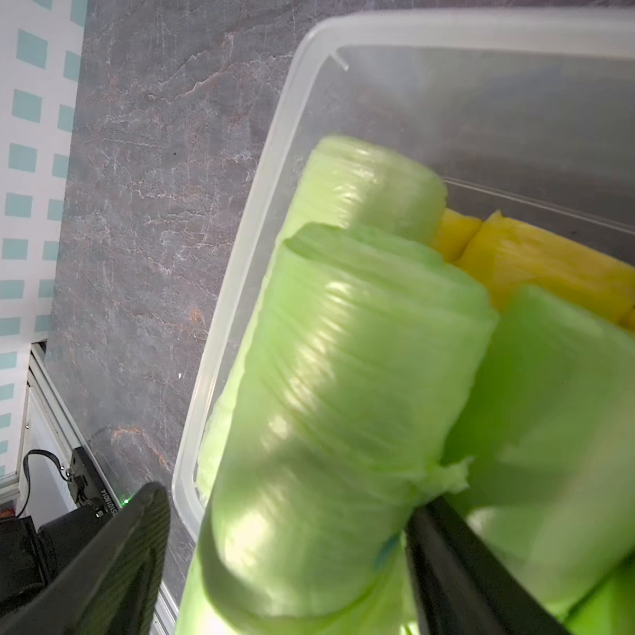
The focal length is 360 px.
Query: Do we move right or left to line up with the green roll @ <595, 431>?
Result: right
